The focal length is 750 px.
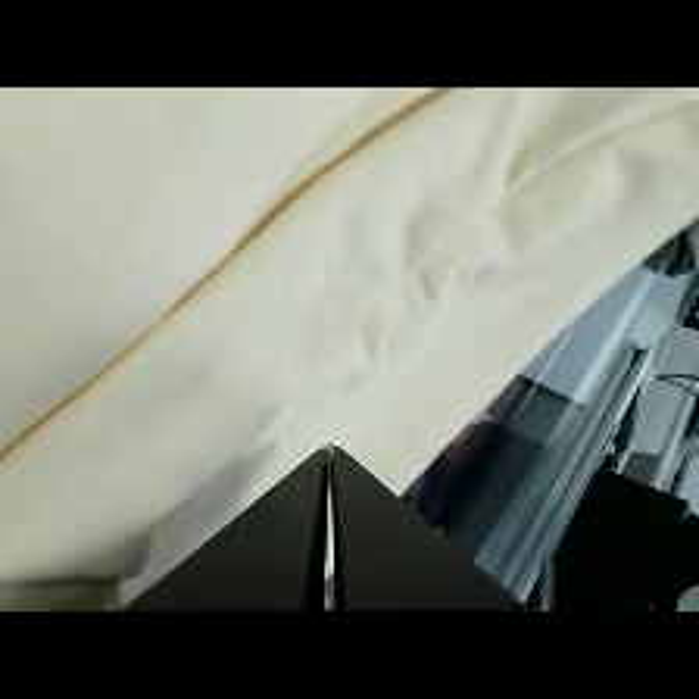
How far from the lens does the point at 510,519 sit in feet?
1.62

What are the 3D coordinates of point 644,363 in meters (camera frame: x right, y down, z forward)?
(0.288, 0.002, 0.678)

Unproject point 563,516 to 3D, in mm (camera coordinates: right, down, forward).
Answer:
(180, 118, 569)

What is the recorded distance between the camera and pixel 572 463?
59.9 cm

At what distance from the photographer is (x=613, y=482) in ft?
1.95

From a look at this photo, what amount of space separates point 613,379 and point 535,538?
18.1cm

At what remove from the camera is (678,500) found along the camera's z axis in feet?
1.92

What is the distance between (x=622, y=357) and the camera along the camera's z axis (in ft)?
2.19

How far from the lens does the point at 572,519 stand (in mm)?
583

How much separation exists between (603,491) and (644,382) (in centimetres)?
16.8

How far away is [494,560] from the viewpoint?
19.57 inches

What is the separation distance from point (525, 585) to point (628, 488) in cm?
12.5

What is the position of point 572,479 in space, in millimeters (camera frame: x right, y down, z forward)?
(194, 93, 591)

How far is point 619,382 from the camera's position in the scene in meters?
0.66

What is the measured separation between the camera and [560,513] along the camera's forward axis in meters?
0.57
